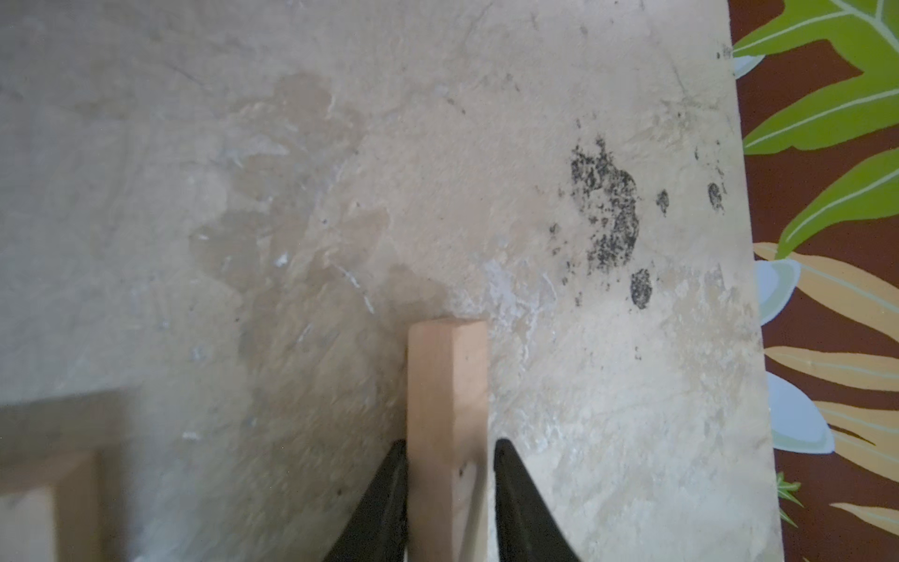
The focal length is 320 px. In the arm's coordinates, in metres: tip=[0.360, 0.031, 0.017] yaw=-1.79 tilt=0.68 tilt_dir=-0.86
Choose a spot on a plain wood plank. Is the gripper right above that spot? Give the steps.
Plain wood plank: pixel (447, 531)
Going straight down, the gripper lands at: (445, 460)
Gap right in the image ~ -0.006 m
Gap up in the image ~ -0.009 m
Image right, in the arm's axes = (cos(yaw), sin(yaw)) = (cos(-1.79), sin(-1.79)) = (-0.217, -0.976)
Image up, in the arm's axes = (-sin(yaw), cos(yaw)) = (0.976, -0.217)
Move = gap right * image right + gap up * image up = -0.006 * (-0.217, -0.976) + (-0.009) * (0.976, -0.217) = (-0.007, 0.008) m
Target = tip + move = (0.360, 0.031) + (-0.007, 0.008) = (0.353, 0.039) m
Length of the move = sqrt((-0.007)**2 + 0.008**2) = 0.011 m
Lined up (within 0.02 m)? 0.011 < 0.02, so yes
